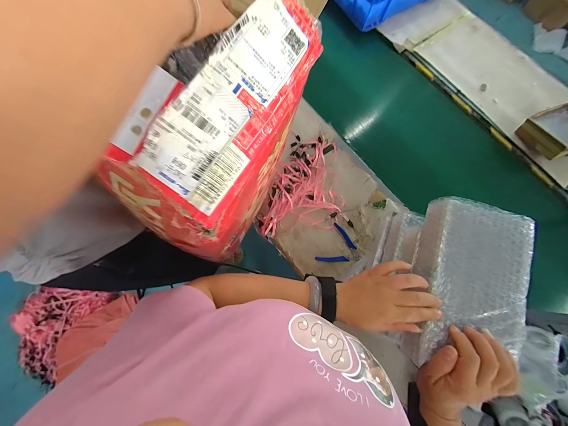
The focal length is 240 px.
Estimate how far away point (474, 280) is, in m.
0.343
